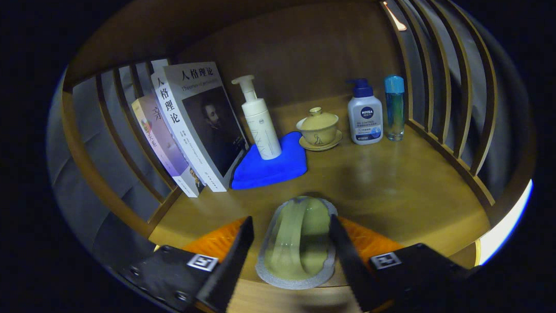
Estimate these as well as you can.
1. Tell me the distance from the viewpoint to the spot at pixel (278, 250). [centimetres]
about 11.2 cm
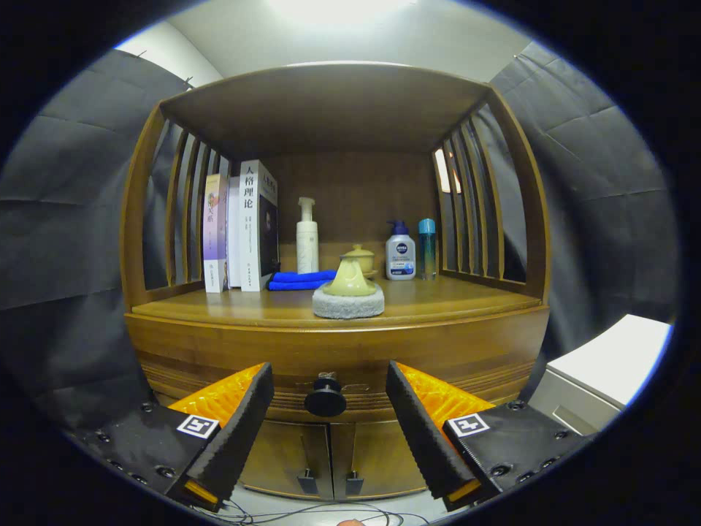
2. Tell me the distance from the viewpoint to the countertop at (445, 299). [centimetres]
about 28.6 cm
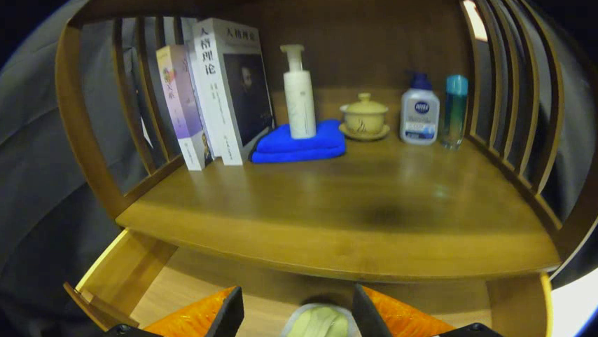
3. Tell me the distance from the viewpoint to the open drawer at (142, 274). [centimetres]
about 25.5 cm
